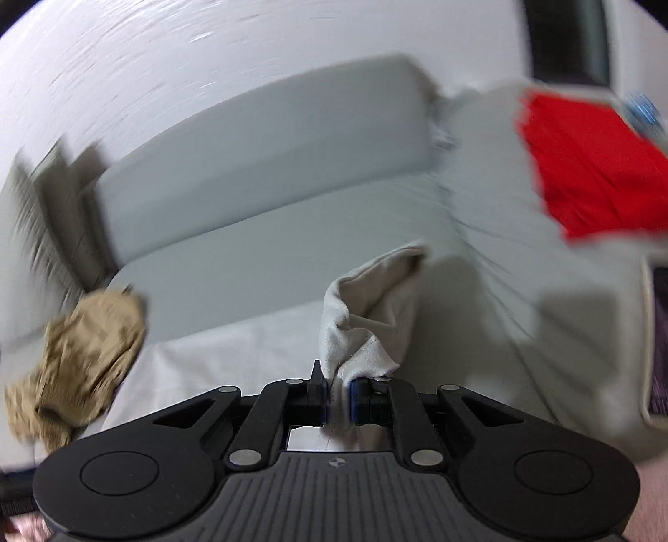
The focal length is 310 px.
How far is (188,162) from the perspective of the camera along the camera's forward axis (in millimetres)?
602

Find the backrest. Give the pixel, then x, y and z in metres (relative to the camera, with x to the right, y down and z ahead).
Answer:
(259, 159), at (-0.164, -0.281, 0.591)

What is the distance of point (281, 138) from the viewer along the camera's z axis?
0.570 m

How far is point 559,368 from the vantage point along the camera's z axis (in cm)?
22.2

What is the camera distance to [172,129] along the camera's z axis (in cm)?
58.2

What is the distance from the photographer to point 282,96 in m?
0.533

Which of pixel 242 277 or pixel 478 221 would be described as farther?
pixel 242 277

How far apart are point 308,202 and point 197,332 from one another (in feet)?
1.074

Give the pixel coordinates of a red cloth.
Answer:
(593, 167)

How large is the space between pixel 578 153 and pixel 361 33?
550 millimetres

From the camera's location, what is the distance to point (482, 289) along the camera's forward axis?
0.341m

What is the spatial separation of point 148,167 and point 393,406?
797mm

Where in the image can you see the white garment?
[368, 309]

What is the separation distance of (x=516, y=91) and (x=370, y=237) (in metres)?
0.460

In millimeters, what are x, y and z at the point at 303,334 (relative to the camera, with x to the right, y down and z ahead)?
(-37, 46, 335)

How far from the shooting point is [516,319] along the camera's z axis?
0.282 metres

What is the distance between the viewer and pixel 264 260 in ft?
1.568

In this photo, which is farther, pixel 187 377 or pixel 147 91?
pixel 147 91

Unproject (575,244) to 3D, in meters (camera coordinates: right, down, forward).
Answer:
(0.264, -0.054, 0.264)

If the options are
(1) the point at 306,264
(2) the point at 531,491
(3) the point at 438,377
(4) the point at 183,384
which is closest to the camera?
(2) the point at 531,491
